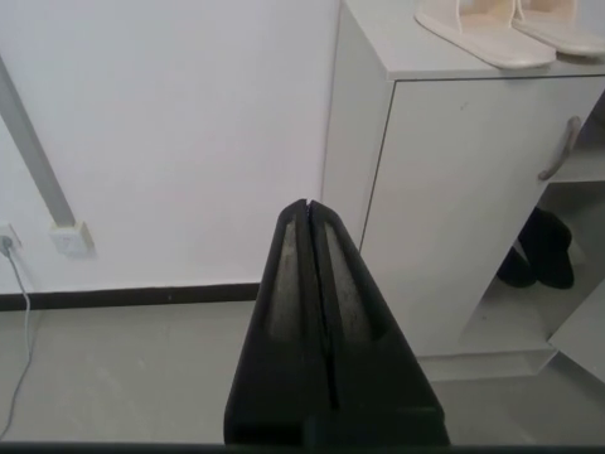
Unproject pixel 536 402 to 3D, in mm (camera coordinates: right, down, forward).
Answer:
(488, 369, 869)

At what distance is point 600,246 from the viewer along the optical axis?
0.688 meters

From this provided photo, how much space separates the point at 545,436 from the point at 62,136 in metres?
1.049

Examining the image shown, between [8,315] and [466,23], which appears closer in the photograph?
[466,23]

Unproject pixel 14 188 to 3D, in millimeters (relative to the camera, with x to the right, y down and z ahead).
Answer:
(-514, -69, 679)

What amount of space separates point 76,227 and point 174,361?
1.123 feet

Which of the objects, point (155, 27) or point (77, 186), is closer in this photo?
point (155, 27)

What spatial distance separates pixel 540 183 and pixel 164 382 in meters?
0.748

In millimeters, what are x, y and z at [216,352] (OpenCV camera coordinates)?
(-190, 272, 863)

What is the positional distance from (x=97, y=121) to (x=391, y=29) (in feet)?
1.523

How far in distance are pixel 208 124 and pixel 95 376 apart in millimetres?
573

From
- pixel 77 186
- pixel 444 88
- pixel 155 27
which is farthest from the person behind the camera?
pixel 77 186

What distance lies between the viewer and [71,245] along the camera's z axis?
2.460 ft

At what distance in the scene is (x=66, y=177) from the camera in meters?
0.680

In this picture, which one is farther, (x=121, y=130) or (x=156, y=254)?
(x=156, y=254)

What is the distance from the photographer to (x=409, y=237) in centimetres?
54.0

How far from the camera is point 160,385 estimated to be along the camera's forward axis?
80.7 cm

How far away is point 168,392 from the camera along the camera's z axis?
79.8 centimetres

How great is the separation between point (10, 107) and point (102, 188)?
18.6 cm

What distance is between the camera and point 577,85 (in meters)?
0.425

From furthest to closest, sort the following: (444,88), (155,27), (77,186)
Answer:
1. (77,186)
2. (155,27)
3. (444,88)

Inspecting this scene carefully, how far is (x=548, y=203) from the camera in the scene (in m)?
0.802

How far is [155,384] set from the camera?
0.808 meters
